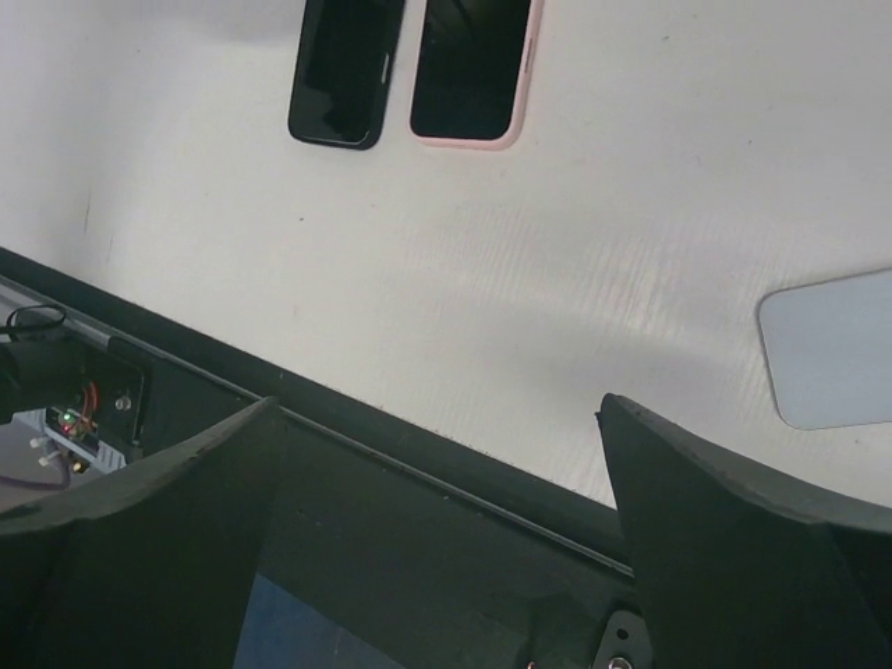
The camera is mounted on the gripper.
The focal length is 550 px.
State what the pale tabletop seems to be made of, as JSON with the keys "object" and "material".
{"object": "tabletop", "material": "wood or wood-look laminate"}
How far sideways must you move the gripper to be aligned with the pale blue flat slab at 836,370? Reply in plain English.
7.5 inches right, approximately.
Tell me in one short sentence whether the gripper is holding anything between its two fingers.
No, the gripper's fingers appear to be empty.
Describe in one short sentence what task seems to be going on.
A robot gripper seems to be hovering near a table edge, perhaps about to handle one of the flat items lying there.
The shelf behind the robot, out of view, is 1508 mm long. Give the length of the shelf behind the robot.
1508 mm
